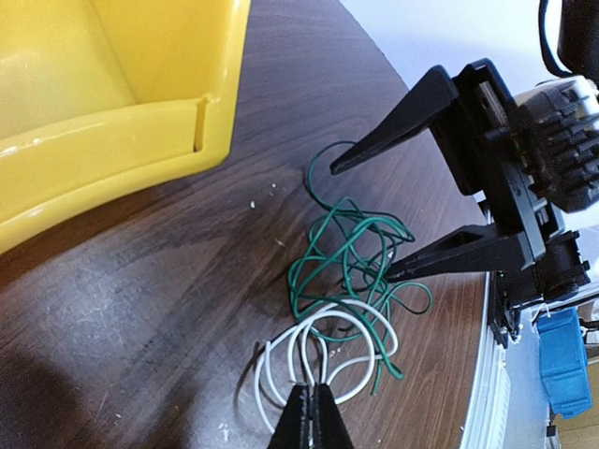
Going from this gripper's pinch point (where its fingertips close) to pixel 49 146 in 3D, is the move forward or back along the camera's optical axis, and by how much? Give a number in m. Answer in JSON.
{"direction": "back", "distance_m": 0.032}

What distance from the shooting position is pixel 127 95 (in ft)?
0.415

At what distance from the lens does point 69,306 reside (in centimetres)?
8.7

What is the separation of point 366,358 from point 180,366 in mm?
111

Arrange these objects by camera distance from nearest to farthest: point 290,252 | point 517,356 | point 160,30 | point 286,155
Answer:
point 160,30 < point 290,252 < point 286,155 < point 517,356

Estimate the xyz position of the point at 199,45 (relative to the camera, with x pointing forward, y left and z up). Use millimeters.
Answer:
(96, 39, 69)

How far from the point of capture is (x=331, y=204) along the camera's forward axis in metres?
0.209

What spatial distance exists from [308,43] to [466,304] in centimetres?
33.2

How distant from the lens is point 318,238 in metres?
0.187

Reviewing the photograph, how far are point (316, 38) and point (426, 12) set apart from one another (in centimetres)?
30.9

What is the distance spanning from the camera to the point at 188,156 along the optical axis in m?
0.106

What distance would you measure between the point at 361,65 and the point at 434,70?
273mm

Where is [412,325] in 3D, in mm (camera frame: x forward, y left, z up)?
(226, -80, -71)

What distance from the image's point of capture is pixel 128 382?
92 millimetres

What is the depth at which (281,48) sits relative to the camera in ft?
0.803

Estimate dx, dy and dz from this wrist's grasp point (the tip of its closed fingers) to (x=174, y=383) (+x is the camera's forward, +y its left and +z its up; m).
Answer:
(0.010, 0.052, -0.004)

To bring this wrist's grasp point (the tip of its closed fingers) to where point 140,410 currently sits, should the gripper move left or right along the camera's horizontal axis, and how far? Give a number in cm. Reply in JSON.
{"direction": "left", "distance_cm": 6.1}

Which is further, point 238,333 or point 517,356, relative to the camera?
point 517,356

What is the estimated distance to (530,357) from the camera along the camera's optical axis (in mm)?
494

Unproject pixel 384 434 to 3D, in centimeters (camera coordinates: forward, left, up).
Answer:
(16.5, -4.8, -12.5)

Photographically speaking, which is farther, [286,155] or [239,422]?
[286,155]

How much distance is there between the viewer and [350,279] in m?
0.191

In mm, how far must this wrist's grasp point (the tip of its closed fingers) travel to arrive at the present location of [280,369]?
47

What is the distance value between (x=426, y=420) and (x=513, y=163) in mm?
189

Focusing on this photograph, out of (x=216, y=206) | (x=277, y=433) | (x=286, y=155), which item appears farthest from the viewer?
(x=286, y=155)

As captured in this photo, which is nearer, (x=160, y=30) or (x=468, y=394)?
(x=160, y=30)
